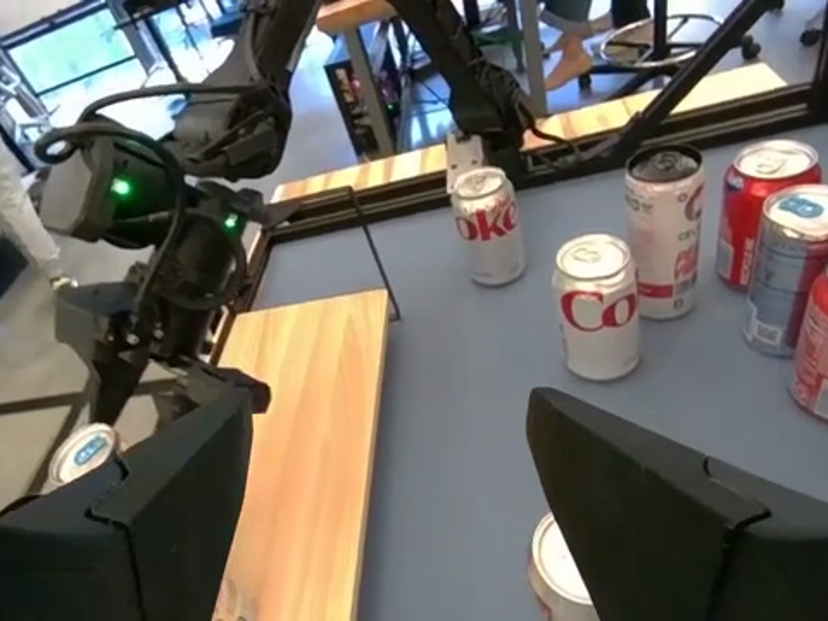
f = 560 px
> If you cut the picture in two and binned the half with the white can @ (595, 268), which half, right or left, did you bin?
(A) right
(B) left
(A)
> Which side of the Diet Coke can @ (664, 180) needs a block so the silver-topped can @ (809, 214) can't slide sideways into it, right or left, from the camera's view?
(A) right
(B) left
(A)
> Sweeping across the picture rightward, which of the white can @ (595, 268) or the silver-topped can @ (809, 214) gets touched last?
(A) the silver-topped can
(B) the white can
(A)
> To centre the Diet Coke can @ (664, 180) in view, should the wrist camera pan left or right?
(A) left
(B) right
(B)
